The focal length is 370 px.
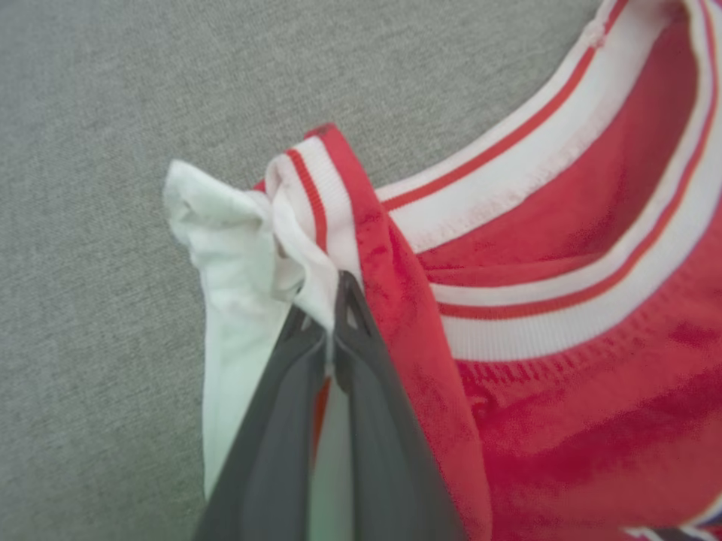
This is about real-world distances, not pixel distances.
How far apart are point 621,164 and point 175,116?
0.460 ft

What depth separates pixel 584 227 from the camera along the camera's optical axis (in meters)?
0.110

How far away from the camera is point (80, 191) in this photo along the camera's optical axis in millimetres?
110

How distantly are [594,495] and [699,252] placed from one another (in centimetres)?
6.6

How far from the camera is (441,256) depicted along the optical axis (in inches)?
4.24

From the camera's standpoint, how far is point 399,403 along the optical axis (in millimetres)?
67

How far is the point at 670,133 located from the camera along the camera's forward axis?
0.351 ft

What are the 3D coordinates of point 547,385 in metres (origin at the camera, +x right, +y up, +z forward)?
(0.046, -0.029, 0.098)

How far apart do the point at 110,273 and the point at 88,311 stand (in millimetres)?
13

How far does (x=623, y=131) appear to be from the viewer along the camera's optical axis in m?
0.114

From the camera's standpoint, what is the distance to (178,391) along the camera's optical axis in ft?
0.328

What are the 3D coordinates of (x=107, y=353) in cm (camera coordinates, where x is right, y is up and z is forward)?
(-7.5, -2.5, 10.1)

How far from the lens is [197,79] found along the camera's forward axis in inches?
4.72

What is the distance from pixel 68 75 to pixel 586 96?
0.180 m

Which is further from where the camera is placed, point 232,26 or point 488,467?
point 232,26

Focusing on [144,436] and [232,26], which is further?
[232,26]
